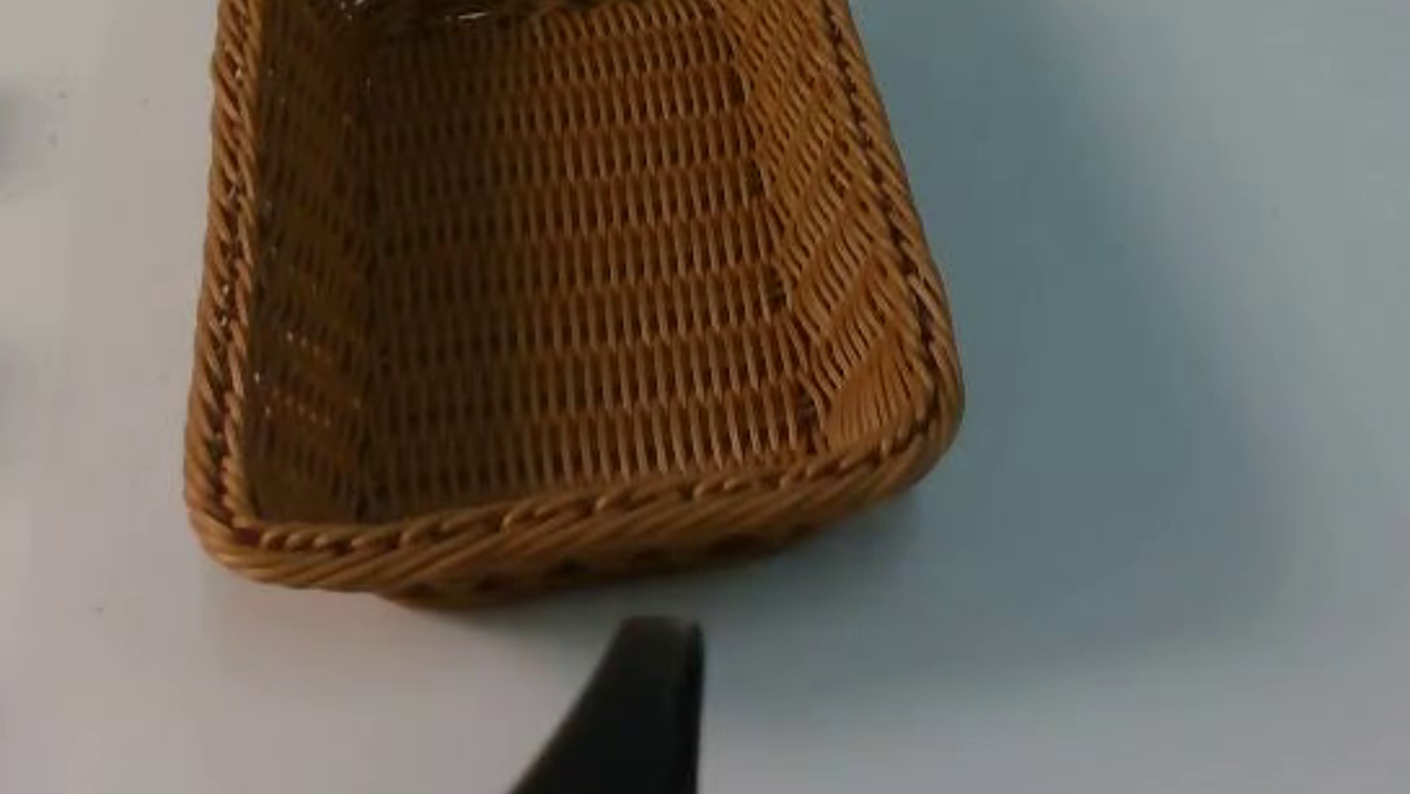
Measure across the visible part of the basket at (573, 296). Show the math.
True size ~ 19.8 cm
Edges: (207, 246), (902, 175)
Apparent size = sqrt((902 - 207)**2 + (246 - 175)**2) = 699 px
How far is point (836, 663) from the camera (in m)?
0.427
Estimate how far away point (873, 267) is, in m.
0.448
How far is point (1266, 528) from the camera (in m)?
0.451
